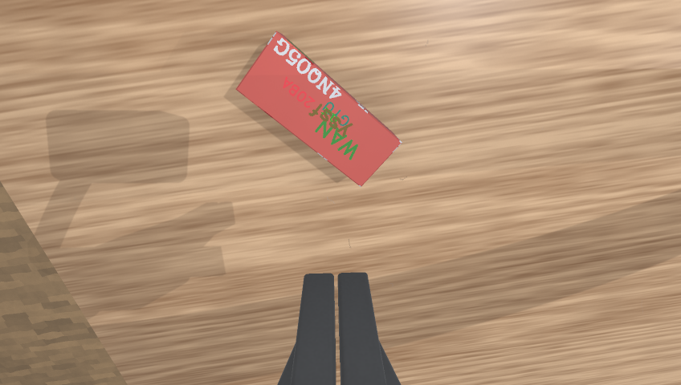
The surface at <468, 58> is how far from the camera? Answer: approximately 22.4cm
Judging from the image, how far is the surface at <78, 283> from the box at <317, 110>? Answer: approximately 26.6cm
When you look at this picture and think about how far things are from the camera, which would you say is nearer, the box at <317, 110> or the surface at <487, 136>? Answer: the box at <317, 110>
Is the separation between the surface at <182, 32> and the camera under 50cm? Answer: yep
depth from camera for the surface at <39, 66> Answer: approximately 20.9cm
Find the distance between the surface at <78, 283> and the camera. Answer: approximately 28.0cm
